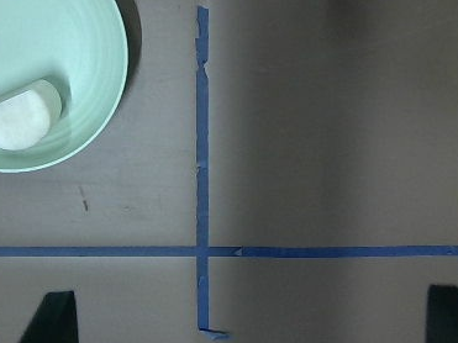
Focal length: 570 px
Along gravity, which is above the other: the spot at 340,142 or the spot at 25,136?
The spot at 25,136
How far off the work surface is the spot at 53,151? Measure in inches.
0.8 inches
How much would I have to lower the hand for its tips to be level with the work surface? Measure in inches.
12.6 inches
